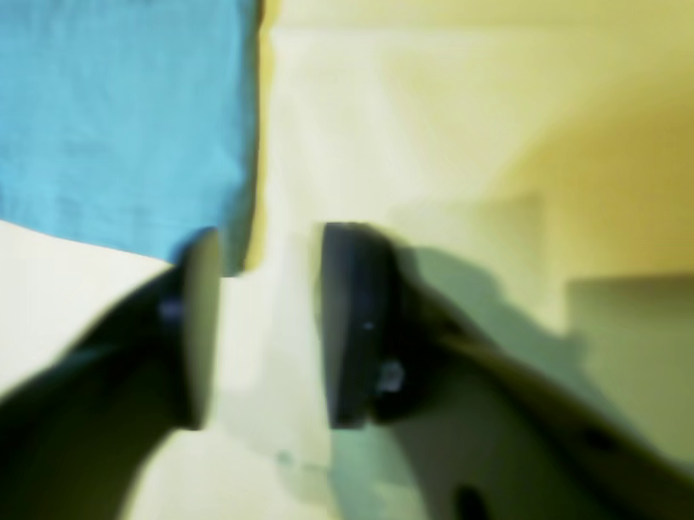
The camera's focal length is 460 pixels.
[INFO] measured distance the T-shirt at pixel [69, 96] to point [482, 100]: 7.5 inches
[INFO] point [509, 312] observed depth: 5.7 inches
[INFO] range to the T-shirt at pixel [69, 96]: 8.3 inches
